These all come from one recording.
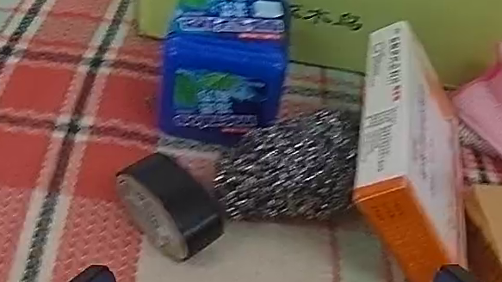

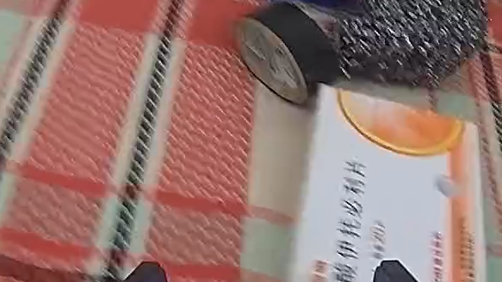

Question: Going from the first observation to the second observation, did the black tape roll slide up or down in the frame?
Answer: up

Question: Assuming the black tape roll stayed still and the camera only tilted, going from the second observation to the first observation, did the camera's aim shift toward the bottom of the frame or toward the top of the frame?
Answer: toward the top of the frame

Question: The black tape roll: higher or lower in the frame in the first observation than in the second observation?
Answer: lower

